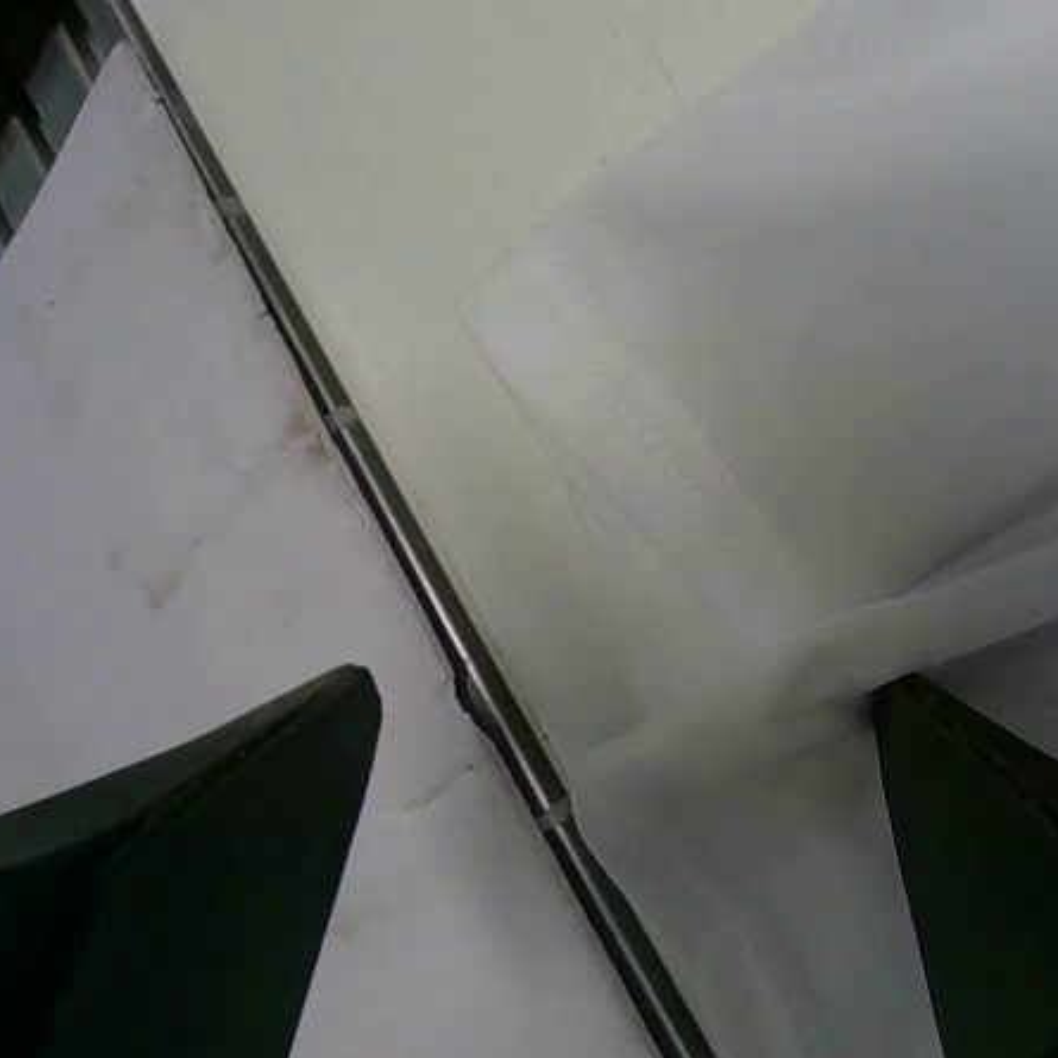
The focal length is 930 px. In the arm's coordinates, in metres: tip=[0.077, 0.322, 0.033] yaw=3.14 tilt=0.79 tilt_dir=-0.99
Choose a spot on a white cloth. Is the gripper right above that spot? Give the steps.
White cloth: at (983, 357)
Spot straight below the gripper: (677, 657)
Offset right in the image ≈ 0.047 m
Offset up in the image ≈ 0.052 m
Image right, in the arm's axes = (cos(yaw), sin(yaw)) = (cos(3.14), sin(3.14)) = (-1.000, 0.002)
Image up, in the arm's axes = (-sin(yaw), cos(yaw)) = (-0.002, -1.000)
Move = offset right × image right + offset up × image up = 0.047 × (-1.000, 0.002) + 0.052 × (-0.002, -1.000) = (-0.047, -0.052) m
Target = tip + move = (0.077, 0.322) + (-0.047, -0.052) = (0.030, 0.270) m
Length of the move = √((-0.047)² + (-0.052)²) = 0.070 m
Lined up (within 0.02 m)? 0.070 ≥ 0.02, so no
